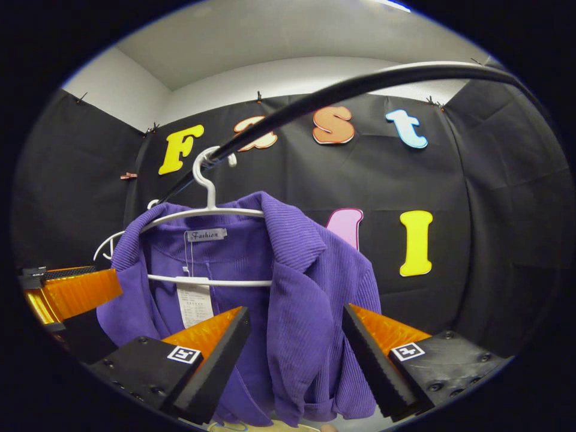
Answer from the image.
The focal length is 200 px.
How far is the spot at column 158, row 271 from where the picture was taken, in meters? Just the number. 0.212
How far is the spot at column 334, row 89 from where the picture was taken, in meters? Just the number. 0.107
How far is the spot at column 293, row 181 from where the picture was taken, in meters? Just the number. 0.715
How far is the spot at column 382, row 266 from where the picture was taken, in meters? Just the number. 0.591
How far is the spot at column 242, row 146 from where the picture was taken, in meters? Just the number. 0.185
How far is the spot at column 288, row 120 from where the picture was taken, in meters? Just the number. 0.143
